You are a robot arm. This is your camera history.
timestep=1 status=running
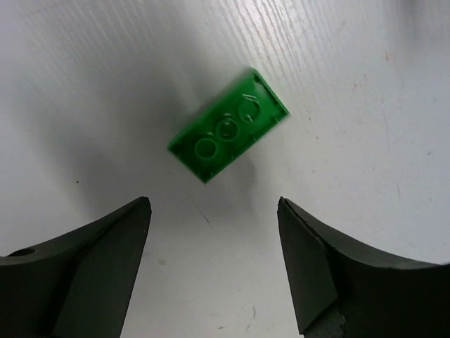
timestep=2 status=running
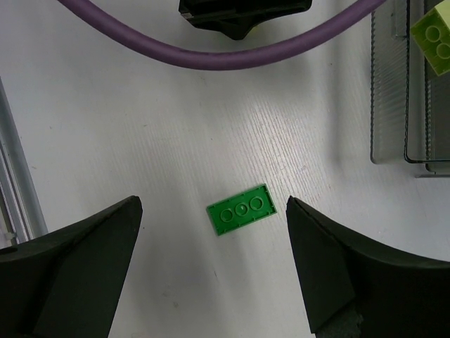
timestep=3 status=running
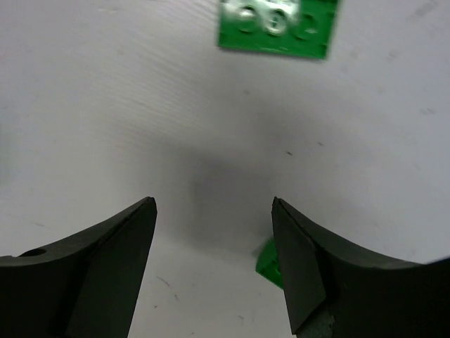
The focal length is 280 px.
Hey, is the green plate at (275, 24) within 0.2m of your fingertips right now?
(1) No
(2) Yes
2

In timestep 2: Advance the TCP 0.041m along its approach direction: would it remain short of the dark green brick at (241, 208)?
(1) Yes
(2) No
1

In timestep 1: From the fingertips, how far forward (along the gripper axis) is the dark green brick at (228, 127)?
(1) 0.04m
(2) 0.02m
1

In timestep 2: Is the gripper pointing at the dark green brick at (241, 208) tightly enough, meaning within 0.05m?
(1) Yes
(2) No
2

